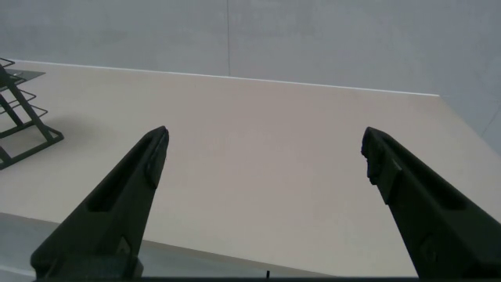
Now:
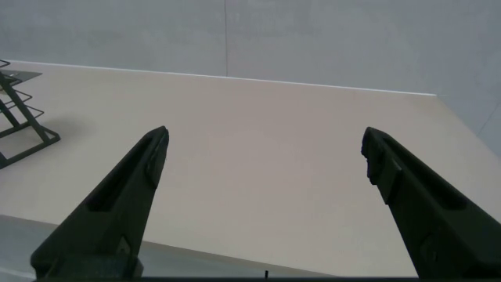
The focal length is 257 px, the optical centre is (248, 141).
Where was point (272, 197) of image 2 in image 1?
[272, 197]
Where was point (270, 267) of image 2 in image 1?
[271, 267]
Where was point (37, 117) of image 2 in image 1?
[41, 117]
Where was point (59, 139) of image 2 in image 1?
[62, 138]
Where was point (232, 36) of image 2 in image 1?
[234, 36]
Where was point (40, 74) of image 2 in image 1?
[43, 73]
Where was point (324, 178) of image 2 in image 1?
[325, 179]
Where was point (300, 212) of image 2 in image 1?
[301, 213]
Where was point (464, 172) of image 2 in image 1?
[465, 174]
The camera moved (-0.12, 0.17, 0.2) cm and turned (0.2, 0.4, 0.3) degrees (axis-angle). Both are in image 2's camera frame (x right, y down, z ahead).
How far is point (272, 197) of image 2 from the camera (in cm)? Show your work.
In image 1: (272, 197)
Lens distortion: small
With the camera's turn undone = (272, 197) rotated by (-0.2, -0.4, -0.3) degrees = (271, 198)
Shift in x = 271 − 272 = -1 px, too small to triangulate
Depth by eye ≈ 38.8 cm
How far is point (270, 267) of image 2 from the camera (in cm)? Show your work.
In image 1: (271, 267)
Lens distortion: small
With the camera's turn undone = (271, 267) rotated by (-0.2, -0.4, -0.3) degrees = (270, 268)
Shift in y = 268 − 267 = 1 px, too small to triangulate
Depth by eye ≈ 31.2 cm
